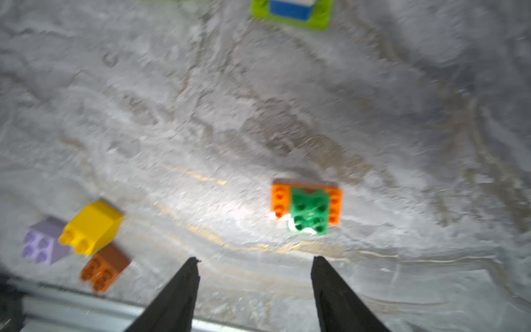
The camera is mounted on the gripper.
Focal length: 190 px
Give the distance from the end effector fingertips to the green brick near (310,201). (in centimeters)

7.2 centimeters

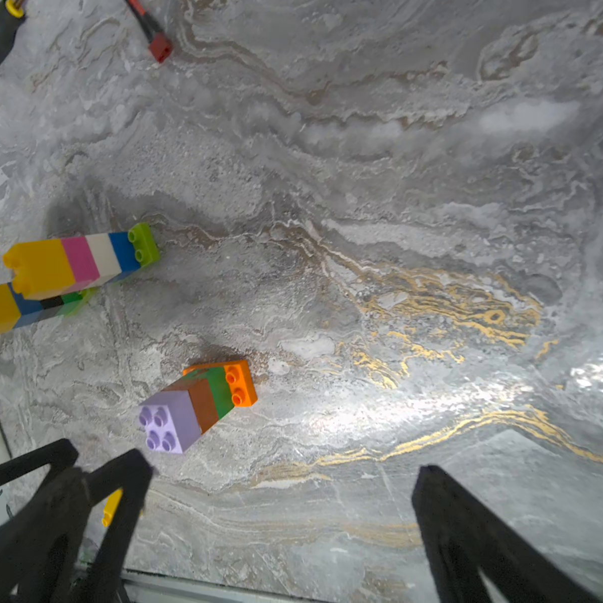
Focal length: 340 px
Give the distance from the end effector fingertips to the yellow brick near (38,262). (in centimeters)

20.5 centimeters

